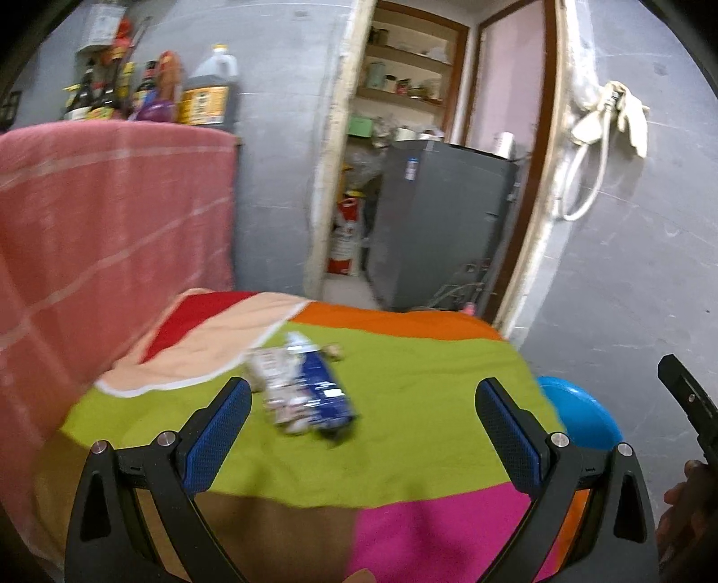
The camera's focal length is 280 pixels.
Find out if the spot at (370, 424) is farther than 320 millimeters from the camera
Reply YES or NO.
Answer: NO
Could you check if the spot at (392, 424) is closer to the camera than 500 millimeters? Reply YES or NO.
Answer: YES
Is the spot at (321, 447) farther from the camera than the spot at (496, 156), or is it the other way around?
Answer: The spot at (496, 156) is farther.
